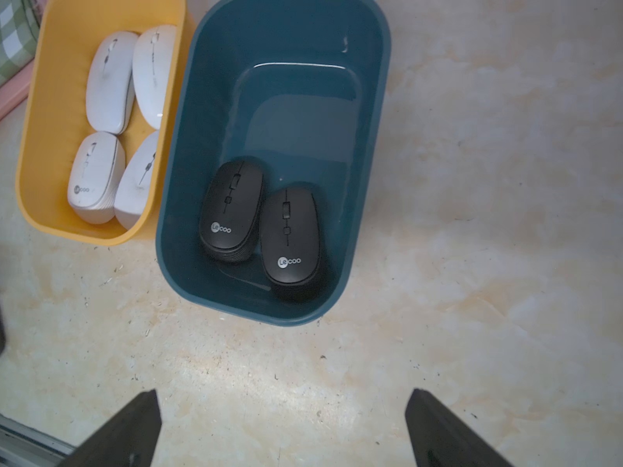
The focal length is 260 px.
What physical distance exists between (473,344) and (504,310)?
0.04 m

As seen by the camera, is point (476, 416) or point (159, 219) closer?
point (159, 219)

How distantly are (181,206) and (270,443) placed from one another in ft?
0.75

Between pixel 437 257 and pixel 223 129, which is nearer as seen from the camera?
pixel 437 257

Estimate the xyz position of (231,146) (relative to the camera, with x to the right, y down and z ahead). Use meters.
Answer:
(-0.084, -0.083, 0.268)

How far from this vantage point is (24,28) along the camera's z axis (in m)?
0.29

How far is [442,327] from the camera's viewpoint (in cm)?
23.8

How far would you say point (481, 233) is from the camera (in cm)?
24.1

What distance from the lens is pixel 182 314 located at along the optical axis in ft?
0.88

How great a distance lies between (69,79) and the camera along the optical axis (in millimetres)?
257

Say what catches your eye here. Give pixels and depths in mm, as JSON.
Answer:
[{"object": "blue box", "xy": [179, 182], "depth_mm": 219}, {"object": "yellow box", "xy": [50, 121], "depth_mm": 246}]

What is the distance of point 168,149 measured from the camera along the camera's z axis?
0.715 ft

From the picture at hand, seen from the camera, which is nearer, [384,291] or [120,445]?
[120,445]

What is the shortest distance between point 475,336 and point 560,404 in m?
0.07

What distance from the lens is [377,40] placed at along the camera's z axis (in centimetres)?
20.7

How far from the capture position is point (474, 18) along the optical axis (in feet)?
0.84

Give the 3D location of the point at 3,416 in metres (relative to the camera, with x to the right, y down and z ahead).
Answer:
(-0.395, 0.219, 0.286)

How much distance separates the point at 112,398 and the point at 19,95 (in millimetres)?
375
